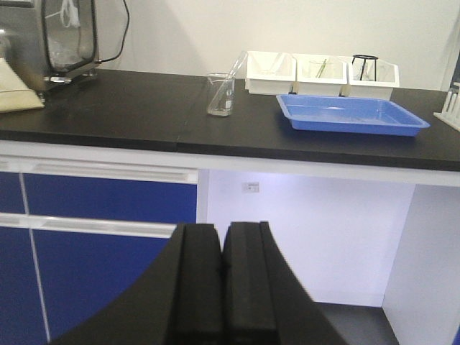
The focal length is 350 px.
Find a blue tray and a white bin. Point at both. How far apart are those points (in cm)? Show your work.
Blue tray: pixel (372, 111), depth ~ 100.3 cm
White bin: pixel (272, 65), depth ~ 130.6 cm
Gap across the image ~ 31.7 cm
Depth gap = 130.6 - 100.3 = 30.3 cm
Total distance = sqrt(gap across the image**2 + depth gap**2) = sqrt(31.7**2 + 30.3**2) = 43.9 cm
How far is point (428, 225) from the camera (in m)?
1.03
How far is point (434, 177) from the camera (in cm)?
72.3
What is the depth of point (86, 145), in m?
0.74
